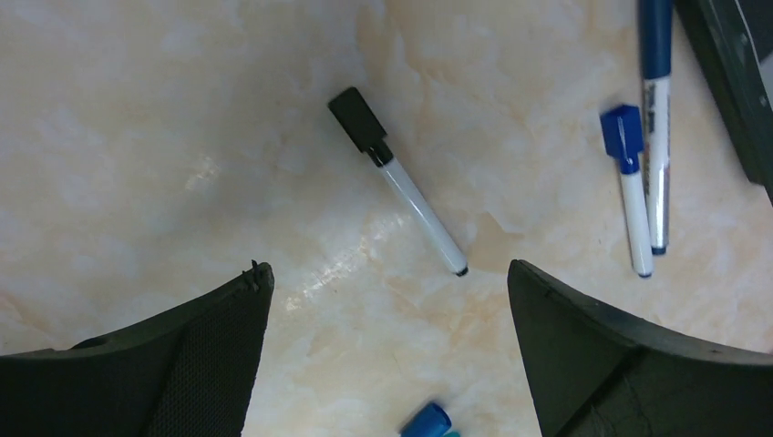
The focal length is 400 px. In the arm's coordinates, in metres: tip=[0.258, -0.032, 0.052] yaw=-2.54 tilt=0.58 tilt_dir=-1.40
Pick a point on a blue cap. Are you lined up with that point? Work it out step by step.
Blue cap: pixel (621, 120)
Going straight down, the gripper lands at: (370, 231)
Offset right in the image ~ 0.116 m
Offset up in the image ~ 0.050 m
Image right, in the arm's axes = (cos(yaw), sin(yaw)) = (cos(-2.54), sin(-2.54)) = (-0.824, -0.566)
Image up, in the arm's axes = (-sin(yaw), cos(yaw)) = (0.566, -0.824)
Move = offset right * image right + offset up * image up = 0.116 * (-0.824, -0.566) + 0.050 * (0.566, -0.824) = (-0.067, -0.107) m
New position = tip + move = (0.258, -0.032) + (-0.067, -0.107) = (0.191, -0.139) m
Length of the move = sqrt((-0.067)**2 + (-0.107)**2) = 0.126 m
Lined up (within 0.02 m)? 0.126 >= 0.02, so no
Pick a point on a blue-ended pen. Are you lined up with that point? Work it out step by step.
Blue-ended pen: pixel (658, 147)
Going straight down, the gripper lands at: (370, 231)
Offset right in the image ~ 0.143 m
Offset up in the image ~ 0.037 m
Image right, in the arm's axes = (cos(yaw), sin(yaw)) = (cos(-2.54), sin(-2.54)) = (-0.824, -0.566)
Image up, in the arm's axes = (-sin(yaw), cos(yaw)) = (0.566, -0.824)
Move = offset right * image right + offset up * image up = 0.143 * (-0.824, -0.566) + 0.037 * (0.566, -0.824) = (-0.097, -0.111) m
New position = tip + move = (0.258, -0.032) + (-0.097, -0.111) = (0.161, -0.143) m
Length of the move = sqrt((-0.097)**2 + (-0.111)**2) = 0.147 m
Lined up (within 0.02 m)? 0.147 >= 0.02, so no
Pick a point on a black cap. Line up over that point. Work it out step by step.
Black cap: pixel (347, 106)
Going straight down, the gripper lands at: (370, 231)
Offset right in the image ~ -0.011 m
Offset up in the image ~ 0.057 m
Image right, in the arm's axes = (cos(yaw), sin(yaw)) = (cos(-2.54), sin(-2.54)) = (-0.824, -0.566)
Image up, in the arm's axes = (-sin(yaw), cos(yaw)) = (0.566, -0.824)
Move = offset right * image right + offset up * image up = -0.011 * (-0.824, -0.566) + 0.057 * (0.566, -0.824) = (0.041, -0.041) m
New position = tip + move = (0.258, -0.032) + (0.041, -0.041) = (0.299, -0.073) m
Length of the move = sqrt(0.041**2 + (-0.041)**2) = 0.058 m
Lined up to begin with (within 0.02 m)? 0.058 >= 0.02, so no
